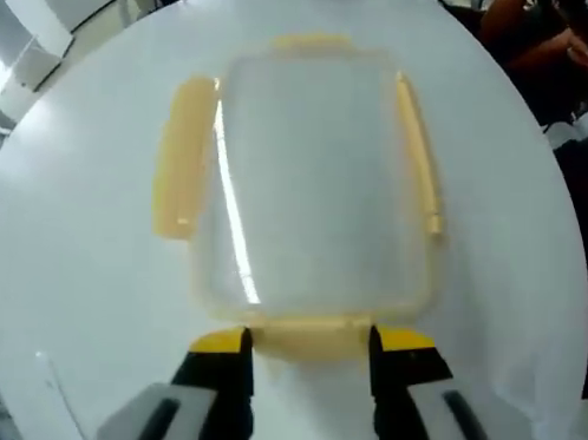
The surface at [149, 157] has a depth from the camera of 0.17 m.
As the crow flies, the surface at [346, 158] to the surface at [351, 322] is 0.10 m.
In camera coordinates, the surface at [378, 249] has a depth of 0.14 m.
The segment joining the surface at [315, 159] and the surface at [149, 157] has a length of 0.13 m.
In this image, the depth of the surface at [351, 322] is roughly 0.12 m.
The surface at [343, 231] sits 0.14 m from the camera.
